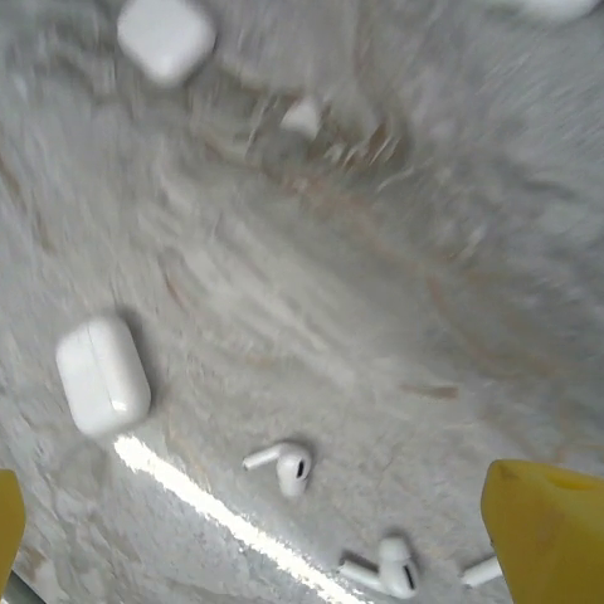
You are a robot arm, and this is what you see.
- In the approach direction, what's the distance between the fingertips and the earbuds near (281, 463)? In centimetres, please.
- 9.6 centimetres.
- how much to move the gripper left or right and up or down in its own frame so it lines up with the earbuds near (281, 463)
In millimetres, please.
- Right by 14 millimetres, then down by 88 millimetres.
